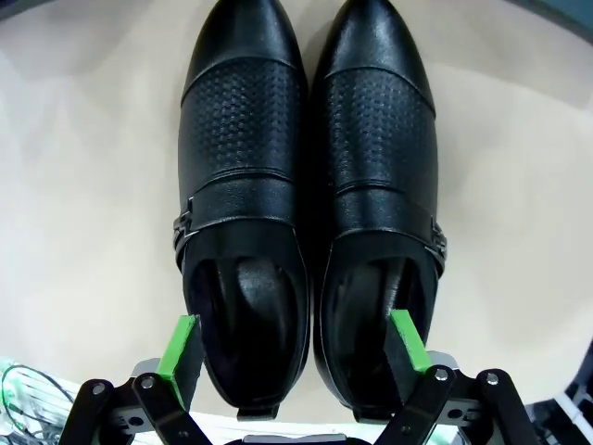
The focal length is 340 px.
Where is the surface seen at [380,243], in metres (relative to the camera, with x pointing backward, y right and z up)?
(-0.151, 0.039, -0.007)

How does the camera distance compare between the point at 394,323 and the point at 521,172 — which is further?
the point at 521,172

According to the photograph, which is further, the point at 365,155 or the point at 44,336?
the point at 44,336

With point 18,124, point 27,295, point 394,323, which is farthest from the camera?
point 27,295

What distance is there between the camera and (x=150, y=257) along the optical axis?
25.4 centimetres

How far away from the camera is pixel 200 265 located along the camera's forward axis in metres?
0.153

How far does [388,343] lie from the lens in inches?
5.07

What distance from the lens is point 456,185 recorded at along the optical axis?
0.242 metres

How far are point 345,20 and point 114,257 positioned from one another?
0.250 meters

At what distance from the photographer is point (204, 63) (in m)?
0.184

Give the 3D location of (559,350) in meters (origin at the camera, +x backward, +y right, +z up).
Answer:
(-0.289, 0.310, -0.145)

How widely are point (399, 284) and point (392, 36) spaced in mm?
149

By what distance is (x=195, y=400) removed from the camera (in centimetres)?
28.9

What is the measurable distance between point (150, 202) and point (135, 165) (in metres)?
0.031

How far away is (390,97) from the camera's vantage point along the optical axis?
177mm

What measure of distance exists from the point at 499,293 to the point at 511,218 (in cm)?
7.1

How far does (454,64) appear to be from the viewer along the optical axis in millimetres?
218

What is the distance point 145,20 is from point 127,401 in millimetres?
255

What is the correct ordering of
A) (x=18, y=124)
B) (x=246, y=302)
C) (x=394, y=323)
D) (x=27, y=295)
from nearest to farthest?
(x=394, y=323)
(x=246, y=302)
(x=18, y=124)
(x=27, y=295)

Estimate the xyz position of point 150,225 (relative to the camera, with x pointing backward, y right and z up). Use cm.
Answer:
(-24.7, -11.4, 0.2)

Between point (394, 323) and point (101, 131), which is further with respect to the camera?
point (101, 131)

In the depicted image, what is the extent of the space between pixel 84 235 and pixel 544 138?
0.408 m

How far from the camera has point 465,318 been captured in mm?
271
